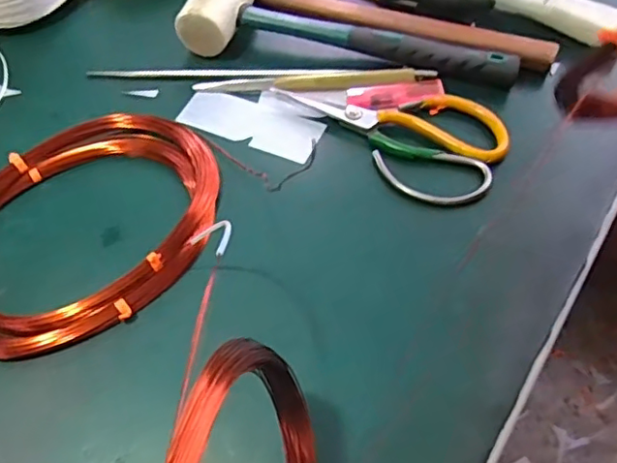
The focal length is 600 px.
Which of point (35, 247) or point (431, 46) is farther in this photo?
point (431, 46)

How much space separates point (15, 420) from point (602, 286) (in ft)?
3.856

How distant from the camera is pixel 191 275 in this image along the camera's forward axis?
40.9cm

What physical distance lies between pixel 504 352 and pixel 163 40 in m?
0.402

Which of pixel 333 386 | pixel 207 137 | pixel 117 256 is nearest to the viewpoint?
pixel 333 386

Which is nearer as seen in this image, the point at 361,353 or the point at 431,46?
the point at 361,353

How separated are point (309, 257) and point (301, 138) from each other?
109 millimetres

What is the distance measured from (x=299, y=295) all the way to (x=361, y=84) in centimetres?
19.7

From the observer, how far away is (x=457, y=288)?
1.314 ft

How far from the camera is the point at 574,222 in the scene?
1.611 ft

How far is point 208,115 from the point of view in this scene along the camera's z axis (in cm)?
50.4

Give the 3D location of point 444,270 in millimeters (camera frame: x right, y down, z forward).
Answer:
(93, 27, 412)

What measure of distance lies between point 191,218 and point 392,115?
0.580 feet

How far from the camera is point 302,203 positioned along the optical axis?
44.7 centimetres

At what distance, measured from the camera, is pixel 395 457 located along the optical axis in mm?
345

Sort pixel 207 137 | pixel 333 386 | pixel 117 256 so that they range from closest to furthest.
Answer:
pixel 333 386, pixel 117 256, pixel 207 137

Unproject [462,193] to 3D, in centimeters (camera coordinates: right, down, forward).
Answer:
(11.3, -2.8, 44.3)

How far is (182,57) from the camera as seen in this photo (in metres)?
0.544

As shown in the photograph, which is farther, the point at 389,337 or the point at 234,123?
the point at 234,123

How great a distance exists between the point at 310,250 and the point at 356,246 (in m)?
0.033

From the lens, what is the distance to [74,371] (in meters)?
0.385

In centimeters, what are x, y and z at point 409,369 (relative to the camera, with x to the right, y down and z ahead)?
(6.3, 8.7, 37.3)

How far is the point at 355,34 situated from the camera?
0.512 m
